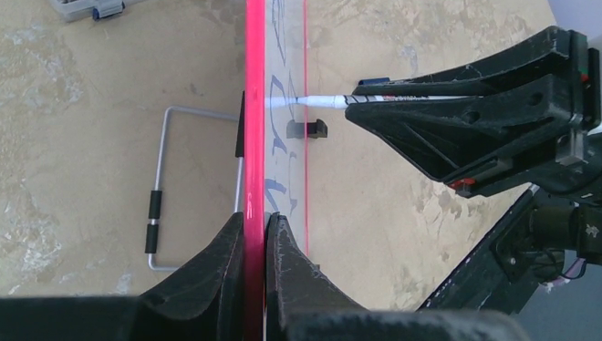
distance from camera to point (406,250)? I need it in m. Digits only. 0.504
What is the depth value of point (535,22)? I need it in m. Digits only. 0.660
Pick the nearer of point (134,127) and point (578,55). point (578,55)
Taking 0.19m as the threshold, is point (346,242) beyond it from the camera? Yes
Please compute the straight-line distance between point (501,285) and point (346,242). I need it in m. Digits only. 0.273
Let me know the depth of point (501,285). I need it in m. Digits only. 0.576
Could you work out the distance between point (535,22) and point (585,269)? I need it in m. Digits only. 0.413
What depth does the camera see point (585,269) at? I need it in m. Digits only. 0.660
